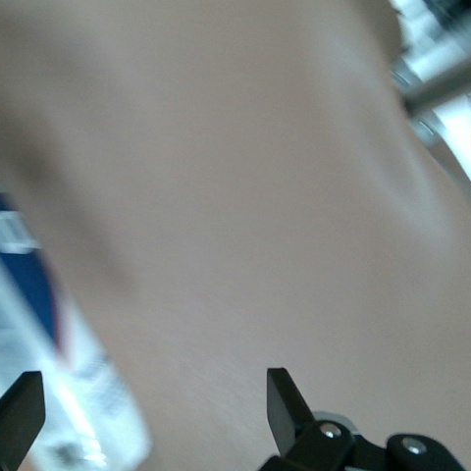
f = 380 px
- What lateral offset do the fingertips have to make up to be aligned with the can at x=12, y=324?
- 88 millimetres left or so.
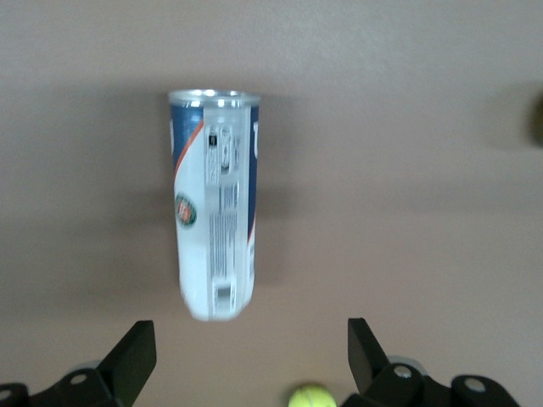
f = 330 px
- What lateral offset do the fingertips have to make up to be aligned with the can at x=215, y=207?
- 35 millimetres left or so.
